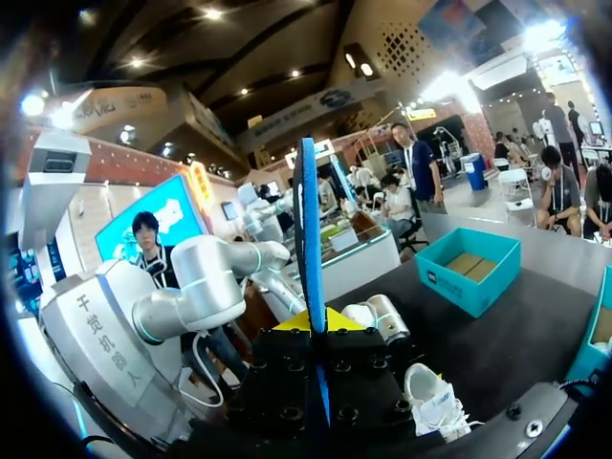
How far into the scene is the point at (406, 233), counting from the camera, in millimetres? 2460 millimetres
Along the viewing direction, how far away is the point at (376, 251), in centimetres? 152.0 centimetres
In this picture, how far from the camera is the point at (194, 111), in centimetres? 371.7 centimetres
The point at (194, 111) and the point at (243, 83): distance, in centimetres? 157.1 centimetres
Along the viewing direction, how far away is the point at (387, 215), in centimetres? 272.7 centimetres
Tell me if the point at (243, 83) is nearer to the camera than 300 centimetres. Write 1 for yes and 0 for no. 0
